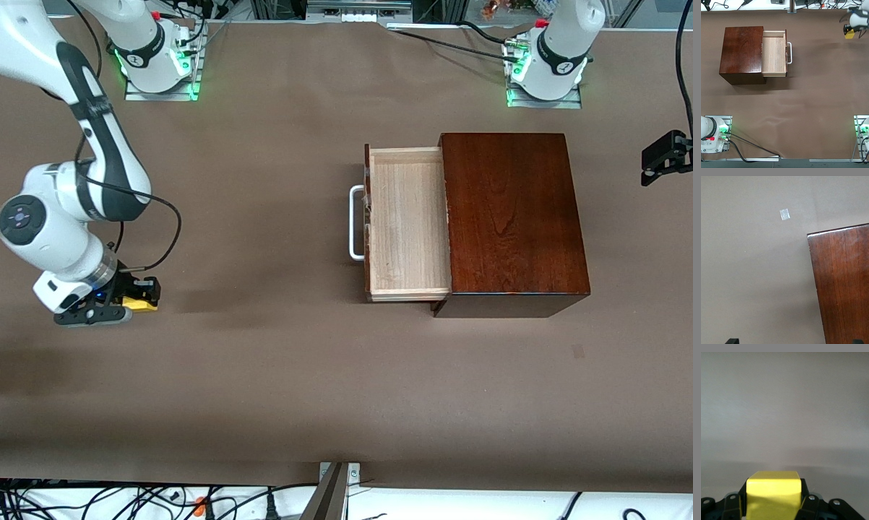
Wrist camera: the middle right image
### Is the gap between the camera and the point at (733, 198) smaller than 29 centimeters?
no

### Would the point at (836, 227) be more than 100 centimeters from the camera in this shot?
no

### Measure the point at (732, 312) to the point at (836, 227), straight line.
Approximately 42.5 centimeters.

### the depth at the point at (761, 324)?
Its depth is about 62.7 centimeters.

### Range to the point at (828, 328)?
Somewhere near 38.6 centimeters.

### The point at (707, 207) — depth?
Around 61.2 centimeters.

